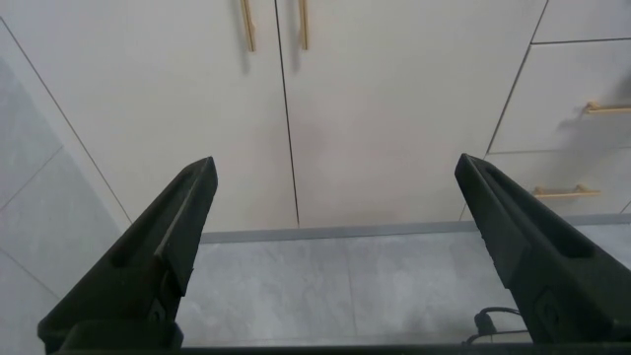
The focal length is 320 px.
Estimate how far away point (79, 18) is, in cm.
46.0
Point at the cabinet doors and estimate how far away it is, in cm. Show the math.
Location: (395, 108)
Edges: (289, 113), (499, 113)
Apparent size = 499 - 289 = 210 px
Real size ≈ 40.1 cm
Distance from the camera = focal length × real size / apparent size = 320 × 40.1 / 210 = 61.1 cm
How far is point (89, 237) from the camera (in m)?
0.653
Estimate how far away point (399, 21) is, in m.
0.491
